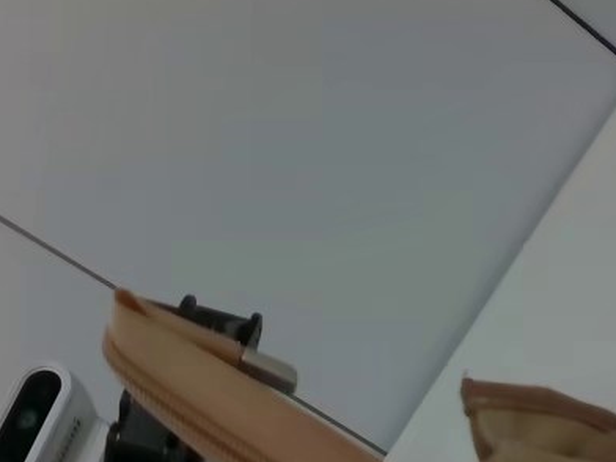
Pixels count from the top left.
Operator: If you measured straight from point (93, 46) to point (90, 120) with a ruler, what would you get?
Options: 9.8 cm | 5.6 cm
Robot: 5.6 cm
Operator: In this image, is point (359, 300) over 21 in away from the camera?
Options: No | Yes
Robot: Yes
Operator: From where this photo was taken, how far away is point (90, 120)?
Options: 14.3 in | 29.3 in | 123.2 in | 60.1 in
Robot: 29.3 in
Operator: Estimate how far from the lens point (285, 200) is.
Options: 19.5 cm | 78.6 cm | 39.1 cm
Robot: 78.6 cm
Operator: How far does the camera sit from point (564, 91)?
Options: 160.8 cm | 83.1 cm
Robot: 83.1 cm
